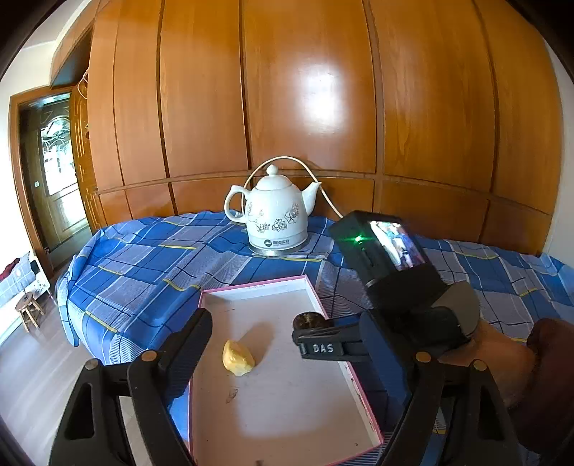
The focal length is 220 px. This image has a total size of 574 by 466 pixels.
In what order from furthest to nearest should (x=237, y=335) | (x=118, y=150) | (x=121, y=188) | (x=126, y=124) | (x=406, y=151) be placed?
(x=121, y=188) > (x=118, y=150) > (x=126, y=124) > (x=406, y=151) > (x=237, y=335)

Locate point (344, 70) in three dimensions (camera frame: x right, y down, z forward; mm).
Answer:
(158, -482, 429)

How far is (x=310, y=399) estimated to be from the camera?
216 millimetres

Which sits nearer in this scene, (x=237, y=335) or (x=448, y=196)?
(x=237, y=335)

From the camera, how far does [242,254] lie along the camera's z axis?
53.0cm

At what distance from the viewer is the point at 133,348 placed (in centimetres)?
27.0

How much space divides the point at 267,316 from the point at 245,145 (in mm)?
528

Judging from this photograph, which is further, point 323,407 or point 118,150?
point 118,150

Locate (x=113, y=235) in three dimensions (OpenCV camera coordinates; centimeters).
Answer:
(-67.5, -5.9, 67.4)

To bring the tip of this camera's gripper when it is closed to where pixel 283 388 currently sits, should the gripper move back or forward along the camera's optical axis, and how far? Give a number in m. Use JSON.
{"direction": "forward", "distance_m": 0.102}

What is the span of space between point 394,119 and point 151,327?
72.9 cm

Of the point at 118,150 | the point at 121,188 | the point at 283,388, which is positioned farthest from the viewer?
the point at 121,188

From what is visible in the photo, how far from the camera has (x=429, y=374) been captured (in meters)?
0.059

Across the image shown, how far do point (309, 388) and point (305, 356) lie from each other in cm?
10.9

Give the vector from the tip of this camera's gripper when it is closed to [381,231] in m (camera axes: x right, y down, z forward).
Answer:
(0.069, -0.048, 0.016)

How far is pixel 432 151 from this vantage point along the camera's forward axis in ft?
1.510

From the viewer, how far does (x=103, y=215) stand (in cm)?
108.8

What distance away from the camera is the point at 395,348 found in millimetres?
76

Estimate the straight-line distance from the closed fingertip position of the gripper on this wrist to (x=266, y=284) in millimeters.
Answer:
254

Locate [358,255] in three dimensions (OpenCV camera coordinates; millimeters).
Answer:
(48, 3, 139)

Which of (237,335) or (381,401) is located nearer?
(381,401)

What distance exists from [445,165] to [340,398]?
61.6cm

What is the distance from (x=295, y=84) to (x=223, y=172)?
14.85 inches

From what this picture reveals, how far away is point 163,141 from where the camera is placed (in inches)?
27.56

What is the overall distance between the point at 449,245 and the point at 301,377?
1.797 ft

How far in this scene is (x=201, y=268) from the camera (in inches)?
18.48

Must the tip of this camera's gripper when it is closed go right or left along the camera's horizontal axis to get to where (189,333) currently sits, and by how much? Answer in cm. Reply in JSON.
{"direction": "left", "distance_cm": 4.4}
